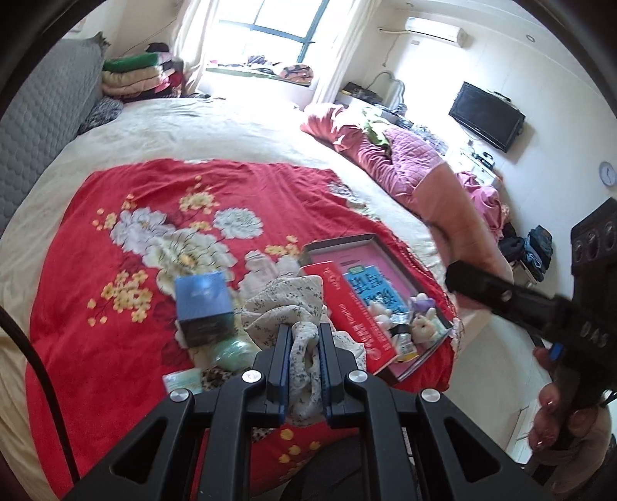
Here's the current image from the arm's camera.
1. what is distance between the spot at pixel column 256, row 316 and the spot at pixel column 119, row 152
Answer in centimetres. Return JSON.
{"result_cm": 83.4}
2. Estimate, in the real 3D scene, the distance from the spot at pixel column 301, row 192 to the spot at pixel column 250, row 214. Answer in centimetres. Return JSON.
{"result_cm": 18.4}
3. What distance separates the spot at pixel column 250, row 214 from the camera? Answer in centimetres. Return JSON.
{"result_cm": 52.4}
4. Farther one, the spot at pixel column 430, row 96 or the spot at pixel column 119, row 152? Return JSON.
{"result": "spot at pixel column 430, row 96"}
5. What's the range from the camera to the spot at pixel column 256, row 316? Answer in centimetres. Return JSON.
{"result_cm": 12.8}
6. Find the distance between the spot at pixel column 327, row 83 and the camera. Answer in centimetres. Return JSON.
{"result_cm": 230.8}
